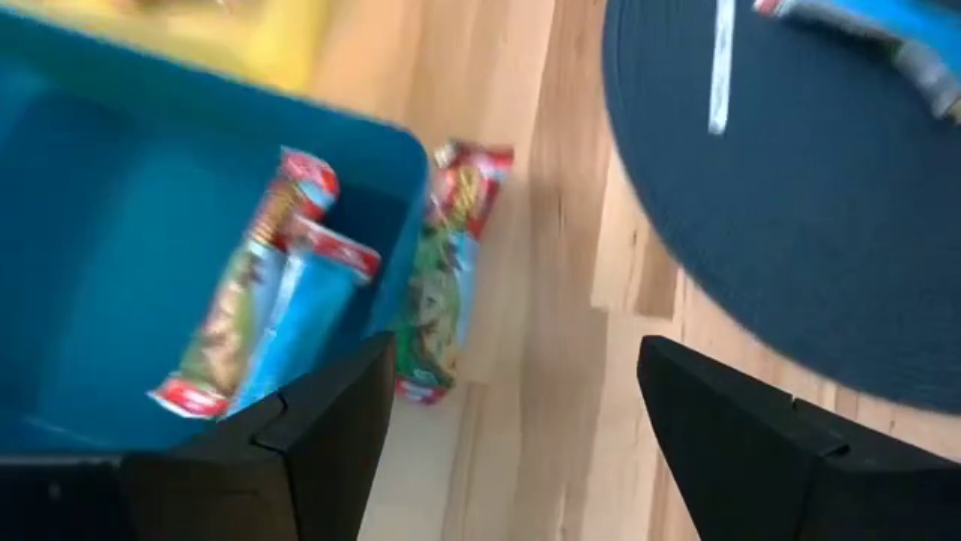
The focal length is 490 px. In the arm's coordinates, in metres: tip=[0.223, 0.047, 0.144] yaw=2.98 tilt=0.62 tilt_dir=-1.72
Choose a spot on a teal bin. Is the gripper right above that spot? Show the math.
Teal bin: at (141, 142)
Going straight down, the gripper lands at: (508, 387)
Offset right in the picture ≈ -0.201 m
Offset up in the picture ≈ 0.132 m
Picture right, in the arm's axes = (cos(yaw), sin(yaw)) = (cos(2.98), sin(2.98)) = (-0.987, 0.161)
Picture up, in the arm's axes = (-sin(yaw), cos(yaw)) = (-0.161, -0.987)
Move = offset right × picture right + offset up × picture up = -0.201 × (-0.987, 0.161) + 0.132 × (-0.161, -0.987) = (0.177, -0.163) m
New position = tip + move = (0.223, 0.047) + (0.177, -0.163) = (0.400, -0.116) m
Length of the move = √(0.177² + (-0.163)²) = 0.241 m
Lined up (within 0.02 m)? 0.241 ≥ 0.02, so no
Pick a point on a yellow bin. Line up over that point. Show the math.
Yellow bin: at (272, 39)
Going straight down, the gripper lands at: (508, 387)
Offset right in the picture ≈ -0.108 m
Offset up in the picture ≈ 0.155 m
Picture right, in the arm's axes = (cos(yaw), sin(yaw)) = (cos(2.98), sin(2.98)) = (-0.987, 0.161)
Picture up, in the arm's axes = (-sin(yaw), cos(yaw)) = (-0.161, -0.987)
Move = offset right × picture right + offset up × picture up = -0.108 × (-0.987, 0.161) + 0.155 × (-0.161, -0.987) = (0.082, -0.170) m
New position = tip + move = (0.223, 0.047) + (0.082, -0.170) = (0.305, -0.123) m
Length of the move = √(0.082² + (-0.170)²) = 0.189 m
Lined up to begin with (within 0.02 m)? 0.189 ≥ 0.02, so no
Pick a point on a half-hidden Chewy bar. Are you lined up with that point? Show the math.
Half-hidden Chewy bar: at (195, 391)
Going straight down, the gripper lands at: (508, 387)
Offset right in the picture ≈ -0.145 m
Offset up in the picture ≈ -0.002 m
Picture right, in the arm's axes = (cos(yaw), sin(yaw)) = (cos(2.98), sin(2.98)) = (-0.987, 0.161)
Picture up, in the arm's axes = (-sin(yaw), cos(yaw)) = (-0.161, -0.987)
Move = offset right × picture right + offset up × picture up = -0.145 × (-0.987, 0.161) + (-0.002) × (-0.161, -0.987) = (0.143, -0.021) m
New position = tip + move = (0.223, 0.047) + (0.143, -0.021) = (0.366, 0.026) m
Length of the move = √(0.143² + (-0.021)²) = 0.145 m
Lined up (within 0.02 m)? 0.145 ≥ 0.02, so no
